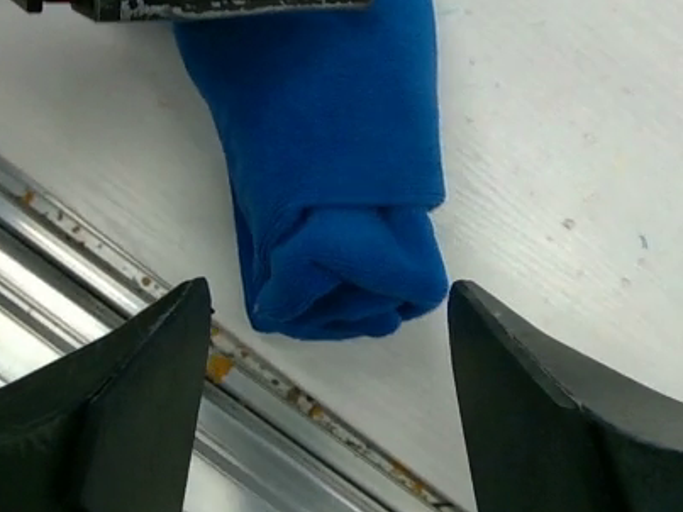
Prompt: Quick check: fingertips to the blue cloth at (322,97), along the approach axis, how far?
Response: 7.4 cm

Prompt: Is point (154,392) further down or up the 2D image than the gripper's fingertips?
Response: down

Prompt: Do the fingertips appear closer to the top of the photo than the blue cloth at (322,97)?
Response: no

